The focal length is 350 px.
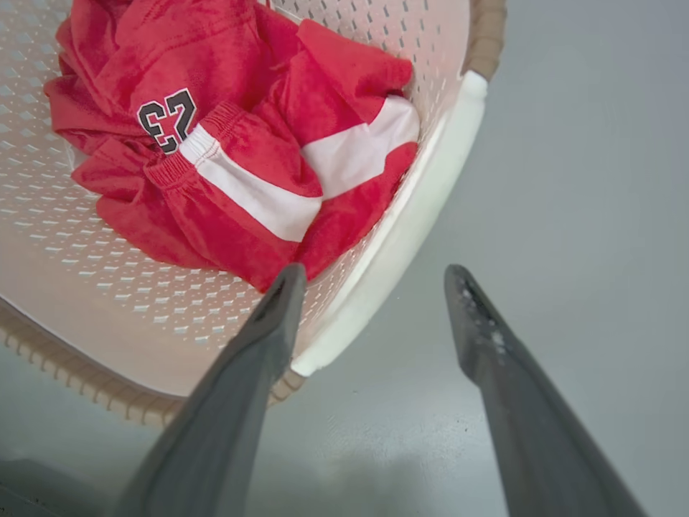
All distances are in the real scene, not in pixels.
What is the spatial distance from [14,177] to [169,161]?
0.11 meters

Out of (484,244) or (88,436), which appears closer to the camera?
(484,244)

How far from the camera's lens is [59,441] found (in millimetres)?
345

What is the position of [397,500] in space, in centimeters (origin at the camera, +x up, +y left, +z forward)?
(-21.0, -4.5, 30.2)

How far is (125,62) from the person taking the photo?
0.740ft

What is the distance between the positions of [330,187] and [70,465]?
36.8cm

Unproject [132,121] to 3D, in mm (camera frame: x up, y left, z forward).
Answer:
(93, 144, 244)

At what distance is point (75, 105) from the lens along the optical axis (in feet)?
0.83

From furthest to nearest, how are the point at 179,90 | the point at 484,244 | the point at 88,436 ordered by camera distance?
the point at 88,436 → the point at 484,244 → the point at 179,90

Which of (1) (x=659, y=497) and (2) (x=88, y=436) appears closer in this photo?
(1) (x=659, y=497)

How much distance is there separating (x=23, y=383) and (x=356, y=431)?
0.32 meters

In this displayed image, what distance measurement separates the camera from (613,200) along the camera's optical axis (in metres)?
0.26

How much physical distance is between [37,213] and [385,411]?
286 millimetres

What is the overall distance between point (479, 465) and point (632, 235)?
227mm

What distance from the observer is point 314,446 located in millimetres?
309

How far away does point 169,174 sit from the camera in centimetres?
23.0

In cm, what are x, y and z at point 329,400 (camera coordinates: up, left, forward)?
(-12.1, 1.3, 30.4)

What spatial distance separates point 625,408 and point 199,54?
1.365ft

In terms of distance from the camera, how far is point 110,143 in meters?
0.25

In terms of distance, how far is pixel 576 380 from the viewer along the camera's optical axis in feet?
0.90

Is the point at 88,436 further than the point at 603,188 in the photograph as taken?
Yes

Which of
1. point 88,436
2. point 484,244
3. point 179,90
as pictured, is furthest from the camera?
point 88,436

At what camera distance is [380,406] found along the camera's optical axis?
299 millimetres
